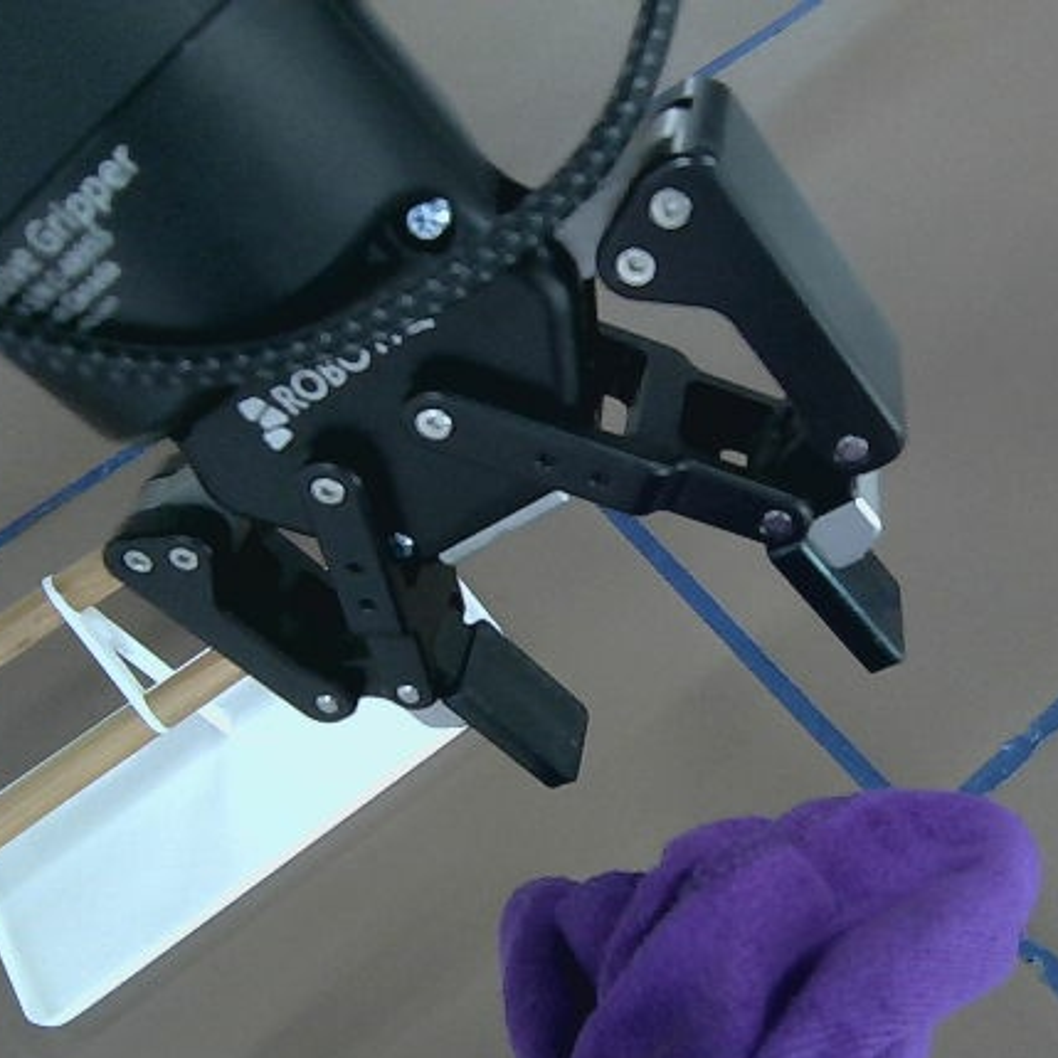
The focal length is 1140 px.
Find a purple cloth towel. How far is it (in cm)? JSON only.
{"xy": [746, 992], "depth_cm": 15.9}
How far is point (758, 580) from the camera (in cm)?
50.6
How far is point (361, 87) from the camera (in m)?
0.152
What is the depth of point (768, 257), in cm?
16.6
